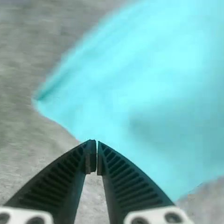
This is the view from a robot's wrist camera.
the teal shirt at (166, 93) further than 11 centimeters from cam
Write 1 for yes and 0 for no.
1
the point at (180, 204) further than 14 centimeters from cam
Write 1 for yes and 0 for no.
1
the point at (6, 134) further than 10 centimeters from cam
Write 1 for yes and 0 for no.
1
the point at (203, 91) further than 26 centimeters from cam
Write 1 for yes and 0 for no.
0
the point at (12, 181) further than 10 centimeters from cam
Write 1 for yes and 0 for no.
1
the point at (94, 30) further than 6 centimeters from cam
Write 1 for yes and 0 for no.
1
